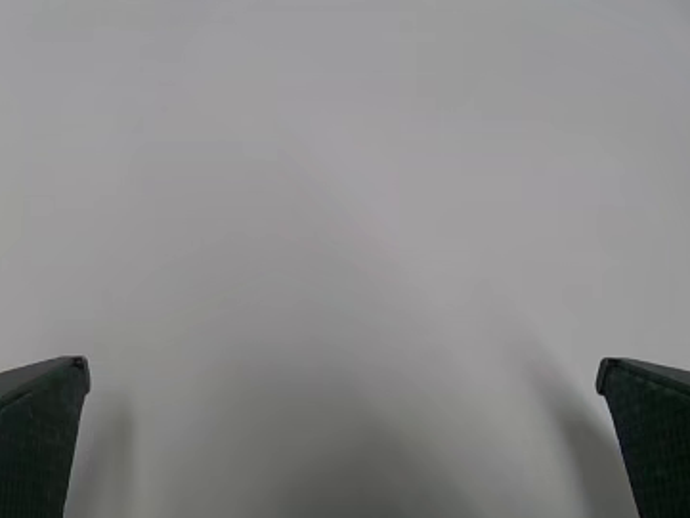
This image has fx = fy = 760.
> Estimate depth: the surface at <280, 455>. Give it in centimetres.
Estimated at 11.6 cm.
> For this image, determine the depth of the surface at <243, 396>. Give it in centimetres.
I'd say 12.5 cm.
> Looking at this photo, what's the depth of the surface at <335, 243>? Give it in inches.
6.2 in or so.
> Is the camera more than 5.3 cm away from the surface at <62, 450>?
Yep
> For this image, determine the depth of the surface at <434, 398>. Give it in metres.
About 0.128 m.
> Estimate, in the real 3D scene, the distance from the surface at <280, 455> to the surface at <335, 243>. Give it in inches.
roughly 2.1 in
